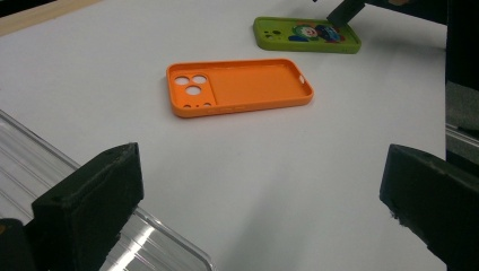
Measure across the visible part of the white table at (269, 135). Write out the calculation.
Actual size ≈ 39.5 cm
Opposite edges: (38, 135), (443, 135)
Size in the image = 443 − 38 = 405 px
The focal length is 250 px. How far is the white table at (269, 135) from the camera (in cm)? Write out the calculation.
Depth = focal length × actual size / size in the image = 250 × 39.5 / 405 = 24.4 cm
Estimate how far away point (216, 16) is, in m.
0.382
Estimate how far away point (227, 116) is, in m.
0.245
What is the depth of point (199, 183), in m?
0.195
